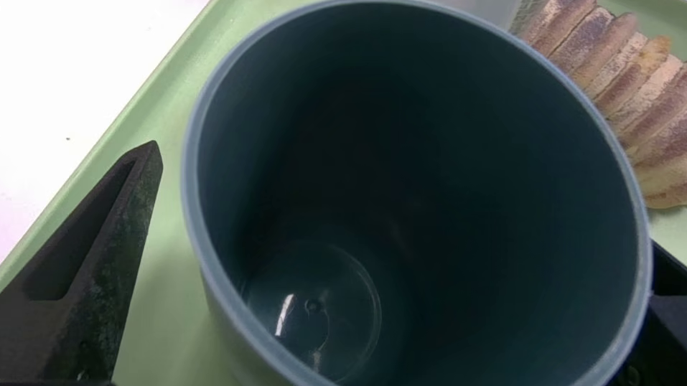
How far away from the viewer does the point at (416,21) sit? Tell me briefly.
Depth: 9.0 cm.
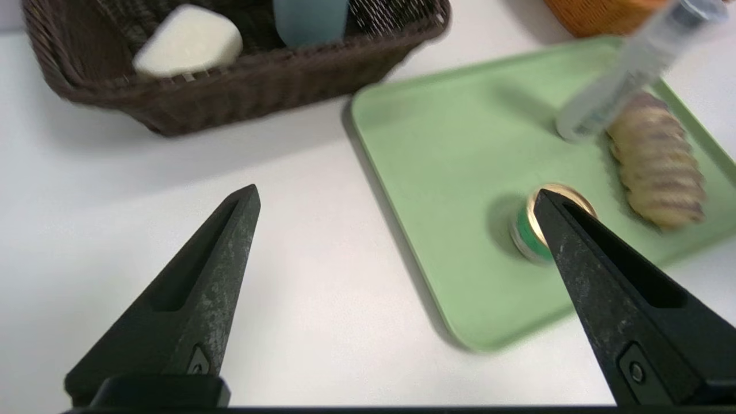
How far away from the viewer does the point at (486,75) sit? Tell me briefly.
Depth: 41.6 cm.
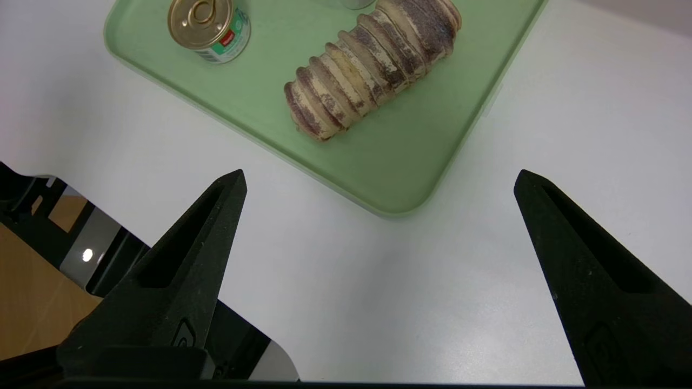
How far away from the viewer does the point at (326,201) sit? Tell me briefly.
Depth: 30.5 cm.
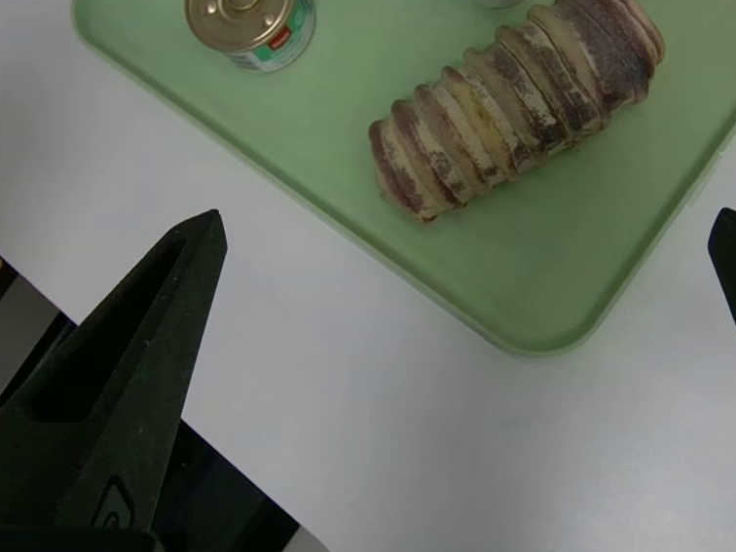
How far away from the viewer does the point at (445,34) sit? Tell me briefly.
Depth: 34.5 cm.
